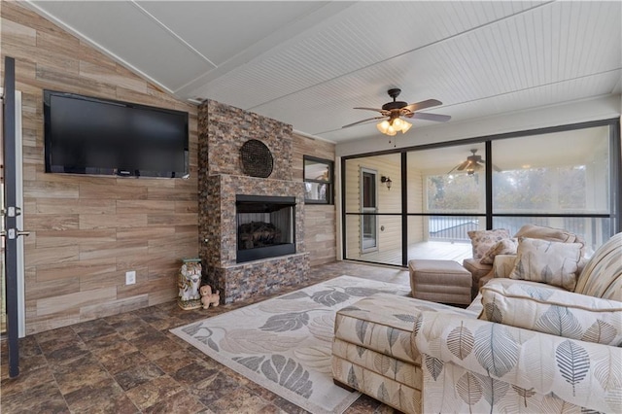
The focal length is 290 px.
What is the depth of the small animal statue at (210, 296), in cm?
334.6
